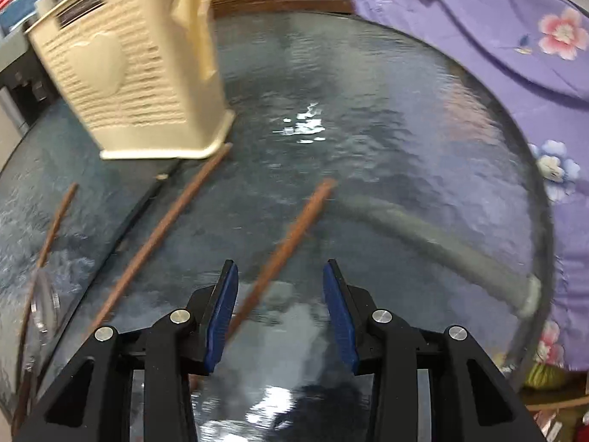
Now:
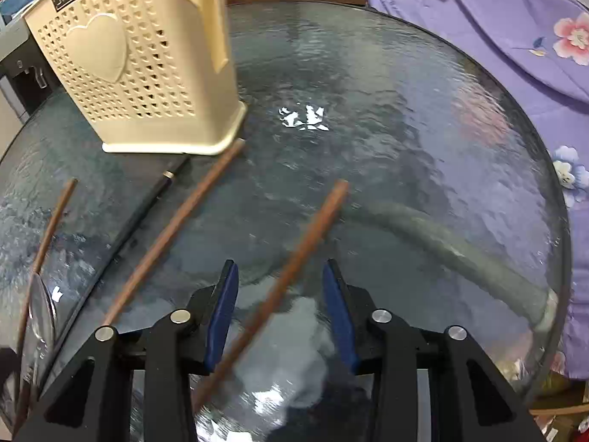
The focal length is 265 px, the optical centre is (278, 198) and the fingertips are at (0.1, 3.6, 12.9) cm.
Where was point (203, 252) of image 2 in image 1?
[195, 247]
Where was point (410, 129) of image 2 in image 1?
[394, 130]
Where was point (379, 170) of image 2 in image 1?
[362, 168]
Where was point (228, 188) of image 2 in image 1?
[216, 189]
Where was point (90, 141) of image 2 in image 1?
[89, 150]
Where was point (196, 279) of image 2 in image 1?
[187, 270]
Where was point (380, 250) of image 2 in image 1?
[360, 243]
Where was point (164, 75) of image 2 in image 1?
[155, 87]
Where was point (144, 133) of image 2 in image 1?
[138, 140]
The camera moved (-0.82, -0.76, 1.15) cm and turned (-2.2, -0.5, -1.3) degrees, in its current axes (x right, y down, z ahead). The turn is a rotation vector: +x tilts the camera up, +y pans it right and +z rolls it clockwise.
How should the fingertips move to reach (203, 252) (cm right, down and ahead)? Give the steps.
Same point in image 1: (195, 247)
Lens distortion: small
With the camera's turn undone = (195, 247) rotated by (2.2, 0.5, 1.3) degrees = (197, 235)
Disparity in y = 235 − 252 = -17 px
Pixels from centre = 235 − 198 = 37 px
Depth = (focal length × move down − pixels from centre × move ahead) ÷ disparity = (265 × (-0.76) − 37 × 1.15) ÷ (-17) = (-201.4 − 42.55) ÷ (-17) = -243.95 ÷ (-17) = 14.3 cm
Right of the camera ≈ -4.3 cm
Down from the camera ≈ 3.1 cm
Offset = (right, down, depth) − fingertips = (-4.3, 3.1, 14.3) − (0.1, 3.6, 12.9) = (-4.4, -0.5, 1.4) cm
Is that point where the fingertips would close? no
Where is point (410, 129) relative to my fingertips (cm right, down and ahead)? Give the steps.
Same point in image 1: (394, 130)
Lens distortion: too large to triangulate
Depth ≈ 19.0 cm
Right of the camera ≈ 10.6 cm
Down from the camera ≈ -5.5 cm
Offset = (right, down, depth) − fingertips = (10.6, -5.5, 19.0) − (0.1, 3.6, 12.9) = (10.5, -9.1, 6.1) cm
Is that point where the fingertips would close? no
